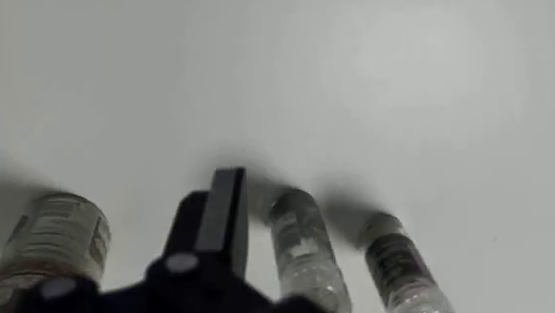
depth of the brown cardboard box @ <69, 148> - No brown cardboard box in this image
small bottles pixel - <406, 279>
